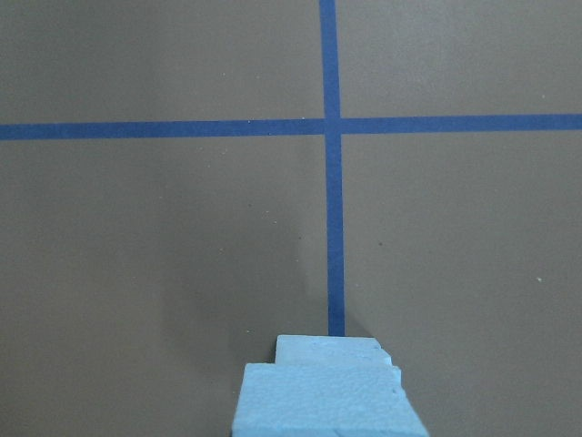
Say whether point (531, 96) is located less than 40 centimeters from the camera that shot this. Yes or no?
Yes
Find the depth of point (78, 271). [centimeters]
Close to 25.9 centimeters.
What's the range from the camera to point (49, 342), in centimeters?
Its depth is about 25.7 centimeters.
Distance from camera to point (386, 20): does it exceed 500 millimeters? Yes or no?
No
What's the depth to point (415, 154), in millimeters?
It's 259 millimeters away.
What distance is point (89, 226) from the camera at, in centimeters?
26.0 centimeters, roughly.
